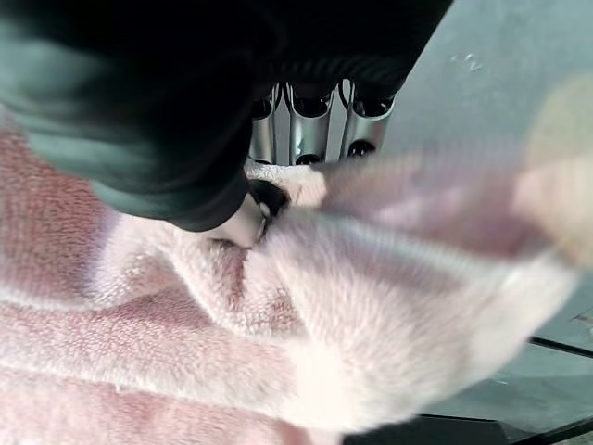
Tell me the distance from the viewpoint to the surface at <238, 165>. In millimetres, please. 73 mm
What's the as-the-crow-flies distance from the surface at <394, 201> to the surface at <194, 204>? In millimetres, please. 108 mm
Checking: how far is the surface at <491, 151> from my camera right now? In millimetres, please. 180 mm
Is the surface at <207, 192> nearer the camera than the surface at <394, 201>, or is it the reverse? the surface at <207, 192>
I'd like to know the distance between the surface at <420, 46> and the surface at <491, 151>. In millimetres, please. 143 mm
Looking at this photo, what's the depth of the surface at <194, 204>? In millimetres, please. 71 mm
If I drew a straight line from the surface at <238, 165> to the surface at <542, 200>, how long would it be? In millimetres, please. 188 mm
